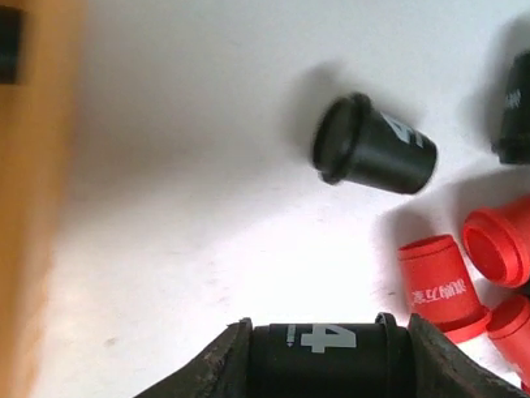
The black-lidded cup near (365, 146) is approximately 2.7 cm in width.
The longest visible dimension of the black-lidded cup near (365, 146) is 4.7 cm.
